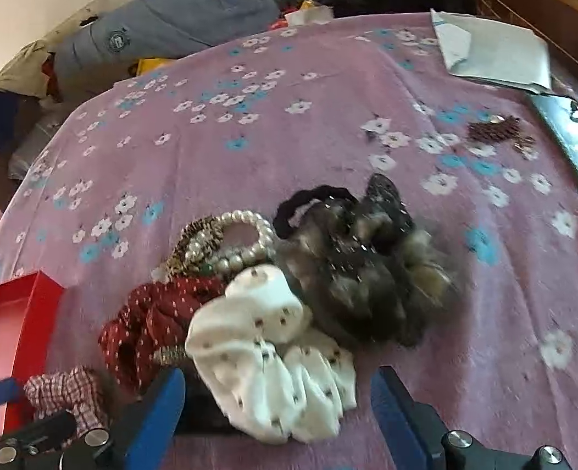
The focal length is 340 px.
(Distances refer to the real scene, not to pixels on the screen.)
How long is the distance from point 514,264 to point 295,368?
0.16 meters

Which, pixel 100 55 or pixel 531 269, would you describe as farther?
pixel 100 55

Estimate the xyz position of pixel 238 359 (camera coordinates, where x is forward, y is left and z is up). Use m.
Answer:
(0.125, 0.020, -0.049)

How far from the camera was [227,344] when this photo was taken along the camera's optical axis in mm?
126

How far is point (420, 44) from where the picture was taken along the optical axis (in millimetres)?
378

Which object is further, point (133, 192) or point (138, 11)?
point (138, 11)

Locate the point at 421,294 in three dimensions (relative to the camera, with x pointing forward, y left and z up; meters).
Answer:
(0.155, -0.066, -0.028)

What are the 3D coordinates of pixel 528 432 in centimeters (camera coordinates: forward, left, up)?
(12.4, -13.1, -9.9)

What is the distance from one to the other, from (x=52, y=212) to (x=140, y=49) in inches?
54.39

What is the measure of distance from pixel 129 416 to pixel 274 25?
4.312ft

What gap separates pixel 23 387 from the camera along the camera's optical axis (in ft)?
0.59

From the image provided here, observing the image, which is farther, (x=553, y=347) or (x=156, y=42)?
(x=156, y=42)

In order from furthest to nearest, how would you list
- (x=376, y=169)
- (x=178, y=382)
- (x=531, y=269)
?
(x=376, y=169) → (x=531, y=269) → (x=178, y=382)

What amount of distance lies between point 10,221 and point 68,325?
310 mm

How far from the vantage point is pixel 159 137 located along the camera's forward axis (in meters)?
0.39

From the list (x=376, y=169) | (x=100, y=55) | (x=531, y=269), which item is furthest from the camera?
(x=100, y=55)

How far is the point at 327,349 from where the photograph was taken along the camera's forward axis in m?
0.15

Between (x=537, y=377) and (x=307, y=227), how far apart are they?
6.34 inches

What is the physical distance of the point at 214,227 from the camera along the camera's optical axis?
25.5cm

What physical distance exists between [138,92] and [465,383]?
24.06 inches

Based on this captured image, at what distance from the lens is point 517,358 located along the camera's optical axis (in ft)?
0.49

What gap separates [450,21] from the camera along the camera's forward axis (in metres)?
0.39

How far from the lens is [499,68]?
302 millimetres
